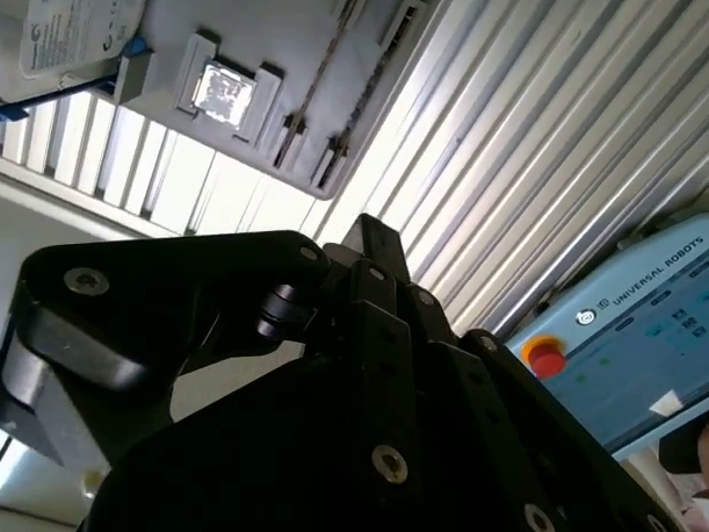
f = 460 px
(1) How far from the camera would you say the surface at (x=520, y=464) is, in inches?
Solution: 2.9
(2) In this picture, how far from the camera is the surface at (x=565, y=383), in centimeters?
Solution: 44.2
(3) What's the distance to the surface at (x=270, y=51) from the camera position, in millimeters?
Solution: 313
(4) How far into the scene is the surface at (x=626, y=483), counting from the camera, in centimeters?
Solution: 8.6
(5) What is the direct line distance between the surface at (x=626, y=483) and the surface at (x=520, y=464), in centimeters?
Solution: 2.9
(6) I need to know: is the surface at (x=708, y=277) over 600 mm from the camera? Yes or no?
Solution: No.
